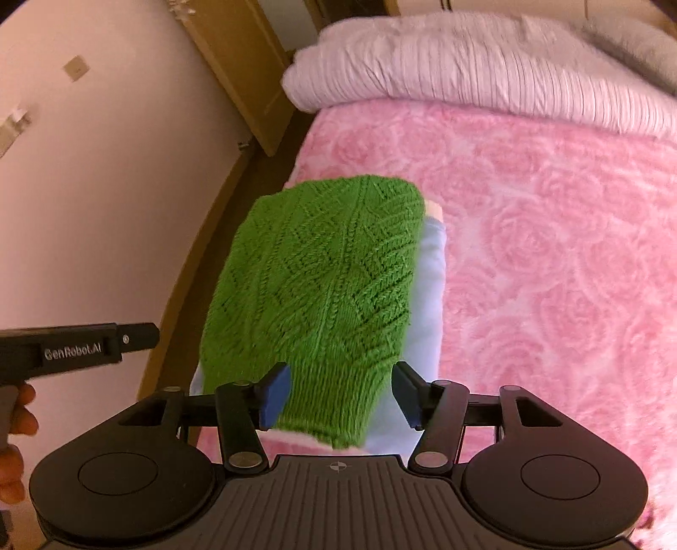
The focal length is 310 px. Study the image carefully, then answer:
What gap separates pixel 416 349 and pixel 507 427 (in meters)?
0.201

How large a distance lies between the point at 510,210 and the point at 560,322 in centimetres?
18.0

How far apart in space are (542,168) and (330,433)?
0.505 metres

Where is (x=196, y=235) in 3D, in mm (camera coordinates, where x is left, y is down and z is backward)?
(625, -251, -1302)

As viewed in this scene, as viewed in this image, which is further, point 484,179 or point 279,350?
point 484,179

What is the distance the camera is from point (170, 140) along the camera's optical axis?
3.441 ft

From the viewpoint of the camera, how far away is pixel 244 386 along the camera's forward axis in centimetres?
9.1

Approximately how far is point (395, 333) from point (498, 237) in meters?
0.247

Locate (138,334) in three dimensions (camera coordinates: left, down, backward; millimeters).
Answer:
(127, 28, -173)

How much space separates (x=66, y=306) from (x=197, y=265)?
0.638 m

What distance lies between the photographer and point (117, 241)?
3.029 feet

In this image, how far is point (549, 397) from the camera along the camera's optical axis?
264 mm

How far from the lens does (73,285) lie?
30.09 inches

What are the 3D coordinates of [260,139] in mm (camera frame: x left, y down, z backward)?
(368, -744, -1388)

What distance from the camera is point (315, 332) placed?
0.238 metres

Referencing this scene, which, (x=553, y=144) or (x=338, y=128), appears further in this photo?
(x=338, y=128)

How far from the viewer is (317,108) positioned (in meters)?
0.643

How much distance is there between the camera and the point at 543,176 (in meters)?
0.400

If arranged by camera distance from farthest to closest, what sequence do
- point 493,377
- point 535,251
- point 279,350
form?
point 535,251 → point 493,377 → point 279,350

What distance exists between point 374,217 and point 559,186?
0.339 m

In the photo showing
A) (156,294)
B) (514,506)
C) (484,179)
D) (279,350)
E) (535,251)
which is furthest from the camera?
(156,294)

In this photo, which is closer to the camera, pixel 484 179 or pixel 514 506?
pixel 514 506

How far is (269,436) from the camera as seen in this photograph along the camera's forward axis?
299mm
